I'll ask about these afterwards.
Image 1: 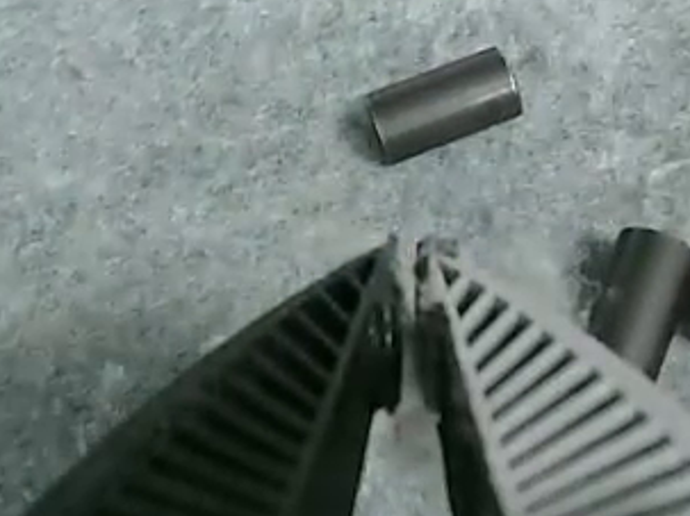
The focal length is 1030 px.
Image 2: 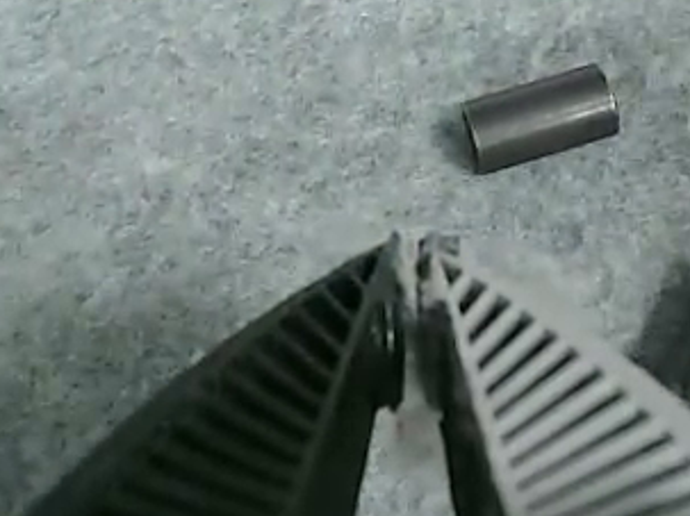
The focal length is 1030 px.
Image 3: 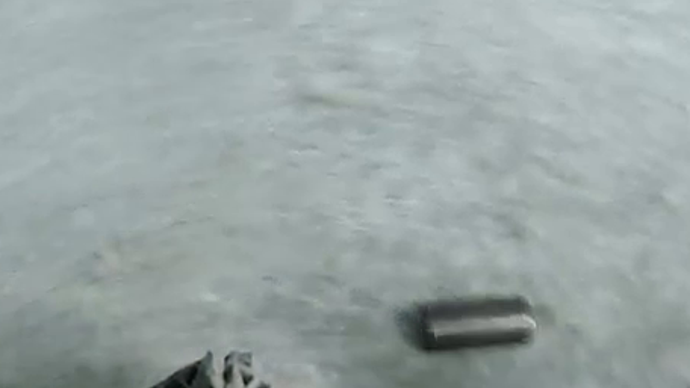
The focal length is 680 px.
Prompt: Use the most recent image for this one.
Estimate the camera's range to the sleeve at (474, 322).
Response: 22.1 centimeters

